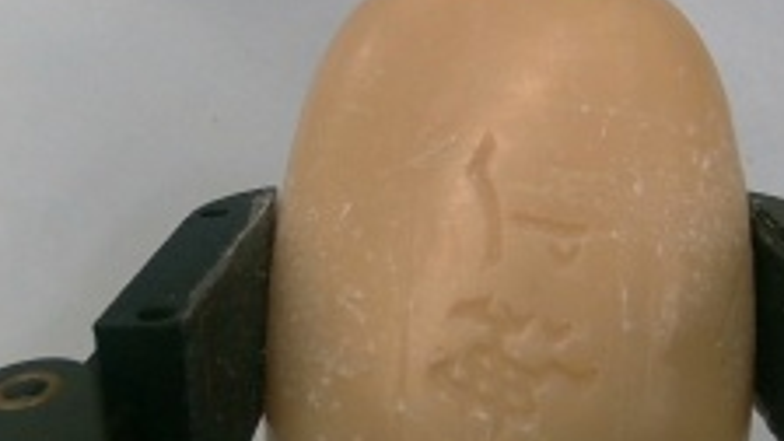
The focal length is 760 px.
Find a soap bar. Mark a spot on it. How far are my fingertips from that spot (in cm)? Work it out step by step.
Where the fingertips would meet: at (488, 230), depth ≈ 10.8 cm
Soap bar: at (512, 288), depth ≈ 7.5 cm
Forward = object depth - fingertip depth = 7.5 - 10.8 = -3.3 cm
Right of the fingertips ≈ 0.1 cm
Down from the fingertips ≈ 0.7 cm
Distance = √(forward² + right² + down²) = √((-3.3)² + 0.1² + 0.7²) = 3.4 cm
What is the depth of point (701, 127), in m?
0.087
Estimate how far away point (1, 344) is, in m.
0.173
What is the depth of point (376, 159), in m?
0.082
